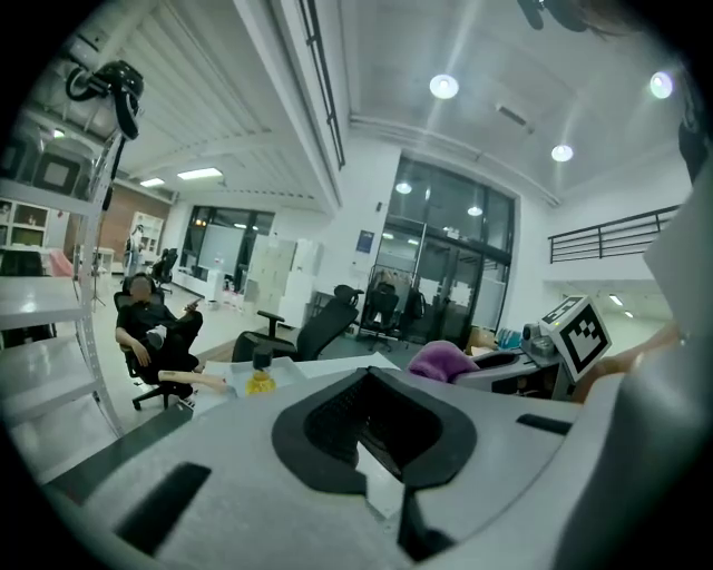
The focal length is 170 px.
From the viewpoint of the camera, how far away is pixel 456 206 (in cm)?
369.6

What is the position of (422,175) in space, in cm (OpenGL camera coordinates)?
(147.9, 277.5, -366.9)

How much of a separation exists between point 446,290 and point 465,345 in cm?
146.6

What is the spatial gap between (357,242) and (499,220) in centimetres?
396.5

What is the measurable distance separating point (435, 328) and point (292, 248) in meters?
3.489

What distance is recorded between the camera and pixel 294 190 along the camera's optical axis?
310.0 centimetres

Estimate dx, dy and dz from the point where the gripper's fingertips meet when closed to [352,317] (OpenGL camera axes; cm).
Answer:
(-8.5, -17.1, -104.6)

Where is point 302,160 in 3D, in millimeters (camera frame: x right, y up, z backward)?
(-741, 1514, -1704)

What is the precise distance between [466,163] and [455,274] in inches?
113.70

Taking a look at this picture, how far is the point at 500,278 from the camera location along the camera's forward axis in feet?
12.291

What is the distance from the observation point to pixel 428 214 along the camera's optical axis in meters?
3.668

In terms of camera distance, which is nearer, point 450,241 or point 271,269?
point 271,269

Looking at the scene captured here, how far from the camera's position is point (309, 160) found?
1683mm

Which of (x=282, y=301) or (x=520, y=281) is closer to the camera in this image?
(x=282, y=301)

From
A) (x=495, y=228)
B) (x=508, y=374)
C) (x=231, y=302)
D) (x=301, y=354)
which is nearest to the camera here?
(x=508, y=374)

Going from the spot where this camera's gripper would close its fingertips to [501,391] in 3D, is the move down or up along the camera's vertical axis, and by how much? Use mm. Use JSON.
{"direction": "down", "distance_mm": 56}

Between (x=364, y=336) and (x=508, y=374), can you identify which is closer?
(x=508, y=374)

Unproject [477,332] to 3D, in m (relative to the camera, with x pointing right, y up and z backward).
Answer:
(2.557, -1.055, -3.317)

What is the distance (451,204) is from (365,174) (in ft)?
7.264

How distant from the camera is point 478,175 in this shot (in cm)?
338.6

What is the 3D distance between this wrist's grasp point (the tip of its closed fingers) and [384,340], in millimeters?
3401

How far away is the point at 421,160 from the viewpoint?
142.16 inches

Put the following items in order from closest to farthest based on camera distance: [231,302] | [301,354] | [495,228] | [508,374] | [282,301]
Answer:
[508,374]
[301,354]
[282,301]
[231,302]
[495,228]

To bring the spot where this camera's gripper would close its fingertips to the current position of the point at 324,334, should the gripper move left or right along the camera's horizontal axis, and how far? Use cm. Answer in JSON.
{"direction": "left", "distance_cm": 29.1}

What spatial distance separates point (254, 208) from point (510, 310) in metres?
6.845

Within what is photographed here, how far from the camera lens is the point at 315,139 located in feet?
5.240

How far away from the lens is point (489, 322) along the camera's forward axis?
12.195 feet
